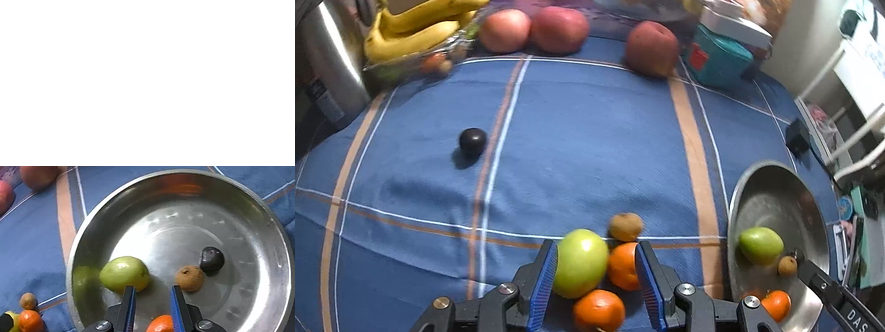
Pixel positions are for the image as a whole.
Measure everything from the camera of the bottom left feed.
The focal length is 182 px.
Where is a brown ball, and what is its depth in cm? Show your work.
Position in the image: (189, 277)
Edge pixels: (174, 276), (204, 281)
Size in the image = √((204 − 174)² + (281 − 276)²) = 30 px
Actual size ≈ 2.9 cm
Distance = focal length × actual size ÷ size in the image = 182 × 2.9 ÷ 30 = 17.6 cm
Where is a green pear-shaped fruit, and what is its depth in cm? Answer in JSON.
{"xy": [123, 273], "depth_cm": 16.3}
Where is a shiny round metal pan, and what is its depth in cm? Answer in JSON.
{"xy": [290, 265], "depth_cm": 13.6}
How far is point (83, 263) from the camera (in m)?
0.191
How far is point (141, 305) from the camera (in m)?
0.184
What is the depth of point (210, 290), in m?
0.177
